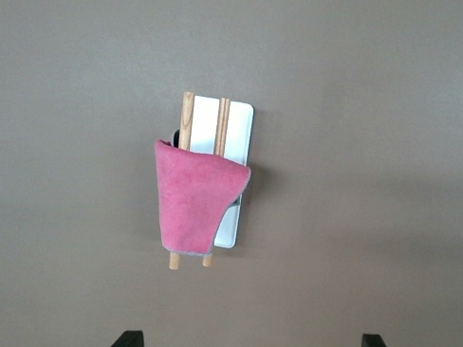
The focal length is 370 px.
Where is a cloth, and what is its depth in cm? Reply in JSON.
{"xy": [199, 183], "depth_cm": 47.4}
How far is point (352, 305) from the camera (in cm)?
64.6
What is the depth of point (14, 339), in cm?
70.5
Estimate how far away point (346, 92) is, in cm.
56.2
